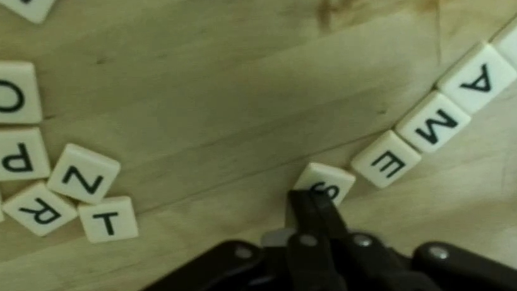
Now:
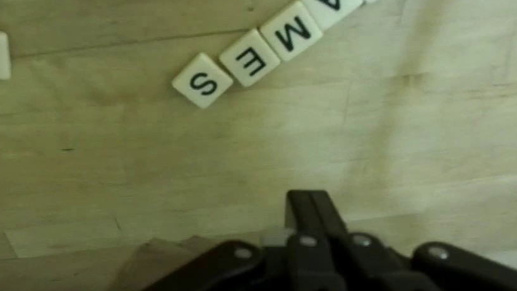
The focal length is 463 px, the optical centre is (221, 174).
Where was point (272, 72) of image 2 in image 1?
[413, 168]
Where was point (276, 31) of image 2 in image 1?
[416, 129]
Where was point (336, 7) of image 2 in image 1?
[487, 88]
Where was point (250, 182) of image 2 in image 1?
hidden
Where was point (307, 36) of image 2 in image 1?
[453, 125]
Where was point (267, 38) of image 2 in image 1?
[407, 138]
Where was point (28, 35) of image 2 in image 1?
[150, 192]
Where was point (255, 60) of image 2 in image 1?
[394, 162]
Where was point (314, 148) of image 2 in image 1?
[468, 223]
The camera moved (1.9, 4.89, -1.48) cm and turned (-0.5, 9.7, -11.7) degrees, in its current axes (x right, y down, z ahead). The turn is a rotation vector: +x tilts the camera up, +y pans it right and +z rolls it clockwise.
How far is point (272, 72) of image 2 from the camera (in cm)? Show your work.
Same point in image 1: (413, 168)
Lens distortion: small
With the camera's turn undone = (413, 168) rotated by (0.5, -9.7, 11.7) degrees = (325, 194)
Parallax in y = 194 - 72 = 122 px
Pixels from centre = 194 - 174 = 20 px
Depth = (focal length · move down - pixels from centre · move ahead) / parallax = (463 · 4.89 - 20 · (-1.48)) / 122 = (2264.07 - (-29.6)) / 122 = 2293.67 / 122 = 18.8 cm
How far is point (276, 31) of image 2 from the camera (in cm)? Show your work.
Same point in image 1: (416, 129)
Lens distortion: small
With the camera's turn undone = (416, 129) rotated by (0.5, -9.7, 11.7) degrees = (335, 158)
Parallax in y = 158 - 31 = 127 px
Pixels from centre = 158 - 174 = -16 px
Depth = (focal length · move down - pixels from centre · move ahead) / parallax = (463 · 4.89 - (-16) · (-1.48)) / 127 = (2264.07 - 23.68) / 127 = 2240.39 / 127 = 17.6 cm
